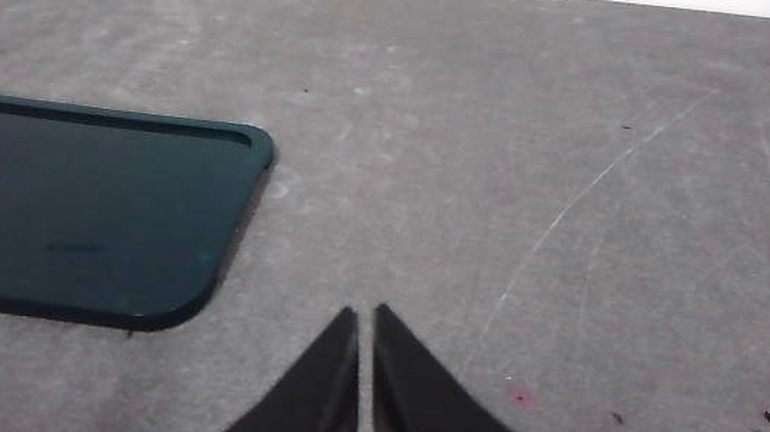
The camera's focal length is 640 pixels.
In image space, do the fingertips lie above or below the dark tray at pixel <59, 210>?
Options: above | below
below
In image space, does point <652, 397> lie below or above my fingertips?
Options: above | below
below
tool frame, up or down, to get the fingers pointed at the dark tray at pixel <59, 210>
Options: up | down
down
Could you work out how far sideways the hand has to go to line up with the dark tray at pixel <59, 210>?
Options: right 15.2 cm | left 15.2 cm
left 15.2 cm
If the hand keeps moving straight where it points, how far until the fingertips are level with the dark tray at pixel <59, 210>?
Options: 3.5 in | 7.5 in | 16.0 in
7.5 in
